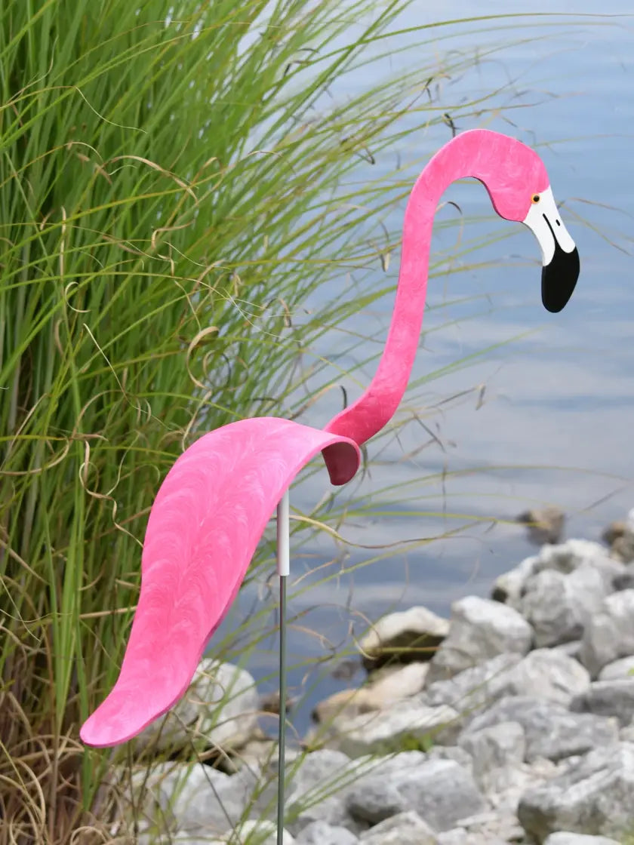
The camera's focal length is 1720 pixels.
- Which of these is closer to the viewer: pixel x=178, y=597 or pixel x=549, y=588? Reply in plain English.
- In the comparison between pixel x=178, y=597 and pixel x=549, y=588, the closer to the camera is pixel x=178, y=597.
- Which is closer to where the photo was taken from, pixel x=8, y=161 or the limestone rock at pixel x=511, y=680? Reply in plain English.
- Of pixel x=8, y=161 and the limestone rock at pixel x=511, y=680, the camera is closer to pixel x=8, y=161.
- camera to pixel x=470, y=618 distance pls
Reply in plain English.
- Looking through the camera, pixel x=470, y=618 is about 3.29 m away.
- How much distance lies between pixel x=470, y=618 and the limestone rock at pixel x=511, y=680, point to point? Reply in plain English.
- The straight-line distance between pixel x=470, y=618 and the limestone rock at pixel x=511, y=680 is 0.26 m.
- Say how far pixel x=178, y=597 is from pixel x=549, y=588. Reply in plain English.
- A straight line from pixel x=178, y=597 to pixel x=549, y=588 would be 1.95 m long.
